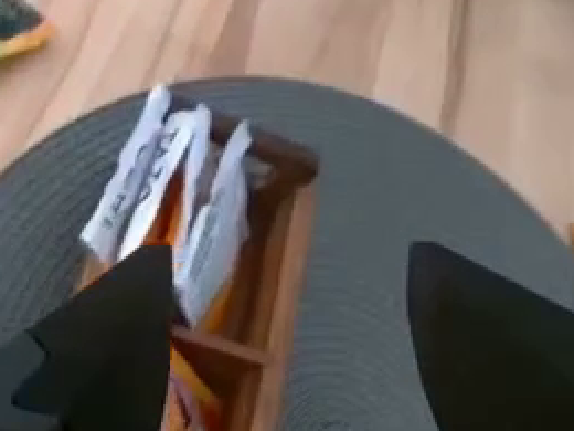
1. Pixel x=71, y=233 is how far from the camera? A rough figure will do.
299 millimetres
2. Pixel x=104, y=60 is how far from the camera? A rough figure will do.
341 millimetres
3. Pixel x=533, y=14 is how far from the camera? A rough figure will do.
496 millimetres
